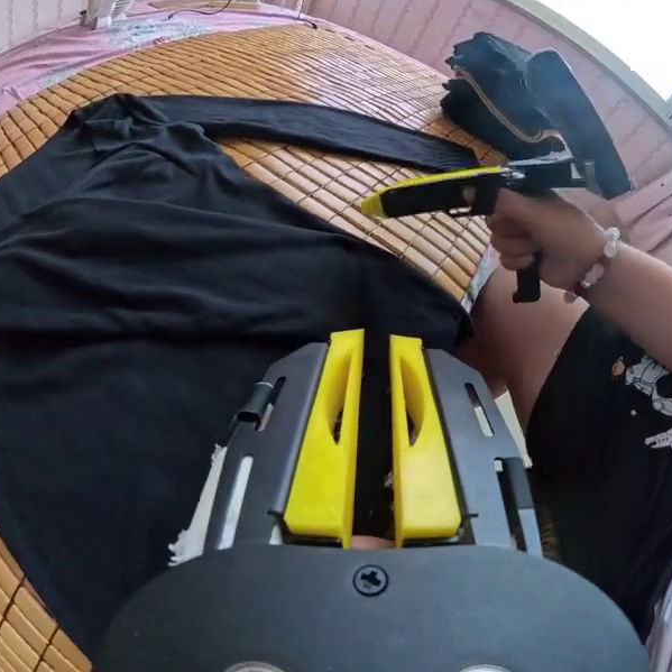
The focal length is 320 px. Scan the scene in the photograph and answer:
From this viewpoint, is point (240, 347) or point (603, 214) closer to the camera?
point (240, 347)

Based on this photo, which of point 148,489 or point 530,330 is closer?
point 148,489

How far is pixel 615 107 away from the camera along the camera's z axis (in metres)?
0.815

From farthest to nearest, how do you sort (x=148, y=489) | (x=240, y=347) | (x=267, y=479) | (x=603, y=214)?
(x=603, y=214)
(x=240, y=347)
(x=148, y=489)
(x=267, y=479)

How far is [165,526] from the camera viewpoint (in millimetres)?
178

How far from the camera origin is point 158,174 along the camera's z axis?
0.288 meters

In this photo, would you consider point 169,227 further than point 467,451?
Yes

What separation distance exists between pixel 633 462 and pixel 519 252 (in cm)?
20.9

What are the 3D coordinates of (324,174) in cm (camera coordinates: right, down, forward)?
(-1.9, -20.5, 37.4)

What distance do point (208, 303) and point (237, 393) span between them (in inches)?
2.99

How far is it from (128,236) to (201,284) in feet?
0.282

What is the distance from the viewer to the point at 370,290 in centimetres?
29.8

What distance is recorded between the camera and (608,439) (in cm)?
20.3

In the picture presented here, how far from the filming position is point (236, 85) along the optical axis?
1.492ft

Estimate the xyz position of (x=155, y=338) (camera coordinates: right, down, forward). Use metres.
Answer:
(-0.145, 0.002, 0.233)

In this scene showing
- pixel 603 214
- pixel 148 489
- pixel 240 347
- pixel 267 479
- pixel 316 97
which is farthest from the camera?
pixel 603 214

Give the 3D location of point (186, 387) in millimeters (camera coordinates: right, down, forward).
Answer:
(-113, 38, 225)

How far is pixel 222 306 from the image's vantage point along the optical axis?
0.820ft

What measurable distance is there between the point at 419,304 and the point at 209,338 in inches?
7.83

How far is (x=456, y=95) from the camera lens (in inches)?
21.22

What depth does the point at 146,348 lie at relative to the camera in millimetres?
228

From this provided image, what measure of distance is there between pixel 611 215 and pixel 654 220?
8.50 inches

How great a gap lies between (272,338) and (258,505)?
197mm
